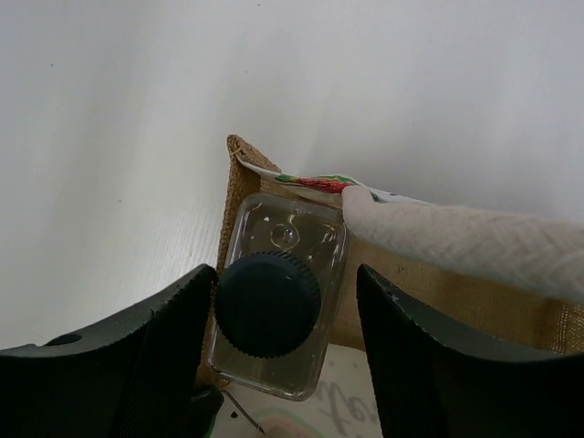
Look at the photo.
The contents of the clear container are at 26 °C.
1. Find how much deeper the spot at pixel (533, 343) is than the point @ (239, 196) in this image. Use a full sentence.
The additional distance from the camera to the spot at pixel (533, 343), beyond the point @ (239, 196), is 108 mm.
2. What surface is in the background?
A plain, pale grey surface.
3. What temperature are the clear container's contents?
The contents are at 26 °C.
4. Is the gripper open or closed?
The gripper is open, with its two fingers spread apart.
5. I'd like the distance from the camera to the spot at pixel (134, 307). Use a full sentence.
The spot at pixel (134, 307) appears at a camera distance of 98 mm.
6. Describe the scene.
A clear container with a round, dark, ridged cap sits in a brown box between two black gripper fingers. A thick white textured object extends in from the right, and other items are partly visible in the box. The box rests on a plain pale surface.
